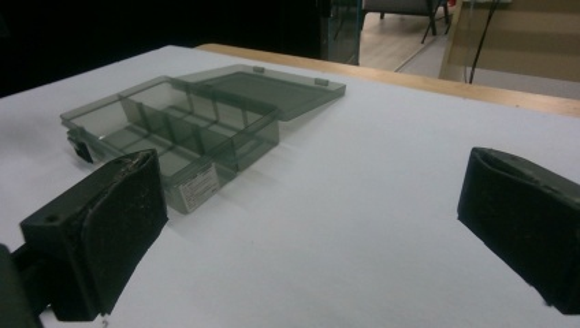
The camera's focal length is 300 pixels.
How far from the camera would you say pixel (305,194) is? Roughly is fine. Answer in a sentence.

The estimated depth of pixel (305,194) from the camera is 0.25 meters.

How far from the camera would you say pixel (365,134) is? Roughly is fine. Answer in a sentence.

The estimated depth of pixel (365,134) from the camera is 0.32 meters.

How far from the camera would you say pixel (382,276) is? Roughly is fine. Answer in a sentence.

The estimated depth of pixel (382,276) from the camera is 0.18 meters.

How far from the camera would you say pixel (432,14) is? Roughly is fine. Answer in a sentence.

The estimated depth of pixel (432,14) from the camera is 2.93 meters.

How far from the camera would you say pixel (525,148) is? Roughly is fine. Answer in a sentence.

The estimated depth of pixel (525,148) from the camera is 0.27 meters.

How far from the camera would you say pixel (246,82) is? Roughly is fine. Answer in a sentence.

The estimated depth of pixel (246,82) from the camera is 0.45 meters.

